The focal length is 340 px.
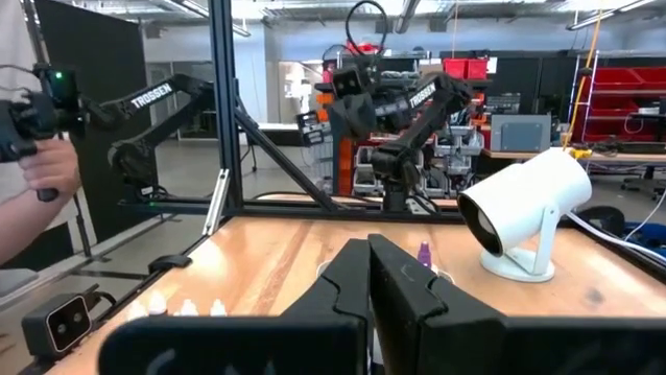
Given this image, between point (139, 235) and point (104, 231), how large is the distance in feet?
0.946

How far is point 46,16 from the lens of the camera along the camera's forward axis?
1988 mm

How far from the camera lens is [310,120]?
55.5 cm

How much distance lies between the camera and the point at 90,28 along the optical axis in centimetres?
226.2

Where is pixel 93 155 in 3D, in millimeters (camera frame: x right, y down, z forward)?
(-1657, -223, 2319)

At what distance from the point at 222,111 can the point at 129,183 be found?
286 millimetres

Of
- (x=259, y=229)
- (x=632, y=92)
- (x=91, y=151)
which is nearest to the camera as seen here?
(x=259, y=229)

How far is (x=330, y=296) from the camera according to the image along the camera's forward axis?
0.214 feet

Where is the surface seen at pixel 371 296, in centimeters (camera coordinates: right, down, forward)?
(1.0, 2.9, 9.0)

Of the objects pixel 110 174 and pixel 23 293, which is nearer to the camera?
pixel 23 293

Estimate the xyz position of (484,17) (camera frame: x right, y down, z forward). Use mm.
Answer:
(1960, -2196, 4314)

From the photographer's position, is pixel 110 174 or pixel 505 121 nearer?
pixel 505 121

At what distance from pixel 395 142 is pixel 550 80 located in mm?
3745

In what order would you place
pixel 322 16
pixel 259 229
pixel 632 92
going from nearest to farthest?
pixel 259 229
pixel 632 92
pixel 322 16

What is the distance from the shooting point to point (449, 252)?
57.2 centimetres

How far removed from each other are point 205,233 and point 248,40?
4422 millimetres

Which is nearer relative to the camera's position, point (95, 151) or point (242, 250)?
point (242, 250)

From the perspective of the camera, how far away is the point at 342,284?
0.229 feet

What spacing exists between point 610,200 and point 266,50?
4299 millimetres

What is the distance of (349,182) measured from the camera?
255.9 cm

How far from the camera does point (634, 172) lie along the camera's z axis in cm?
357.5

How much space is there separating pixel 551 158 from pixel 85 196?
8.846ft

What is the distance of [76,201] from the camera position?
220.5cm
